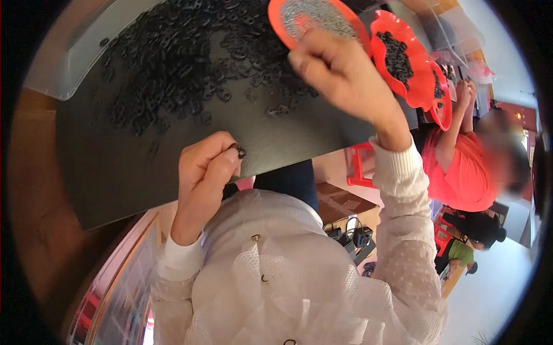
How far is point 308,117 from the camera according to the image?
0.250m

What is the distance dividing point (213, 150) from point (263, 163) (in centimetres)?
10.1

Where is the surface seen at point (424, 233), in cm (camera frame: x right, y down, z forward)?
(22.1, 8.7, 18.5)

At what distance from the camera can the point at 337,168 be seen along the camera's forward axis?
114.8 centimetres

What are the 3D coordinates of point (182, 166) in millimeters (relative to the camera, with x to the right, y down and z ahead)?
(-90, -9, 149)

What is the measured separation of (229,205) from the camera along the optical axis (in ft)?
1.179

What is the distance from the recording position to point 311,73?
136mm

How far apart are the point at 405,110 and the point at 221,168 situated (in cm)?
41.6

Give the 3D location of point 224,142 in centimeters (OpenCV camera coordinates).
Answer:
(-5.1, -3.2, 16.1)

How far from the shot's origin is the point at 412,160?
0.179m

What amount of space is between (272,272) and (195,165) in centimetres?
14.9

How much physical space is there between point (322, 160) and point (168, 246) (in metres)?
1.071

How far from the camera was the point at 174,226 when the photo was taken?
182mm

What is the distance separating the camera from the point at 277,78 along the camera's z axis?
0.732ft

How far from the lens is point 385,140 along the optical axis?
0.573 feet

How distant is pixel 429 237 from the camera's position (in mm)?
185
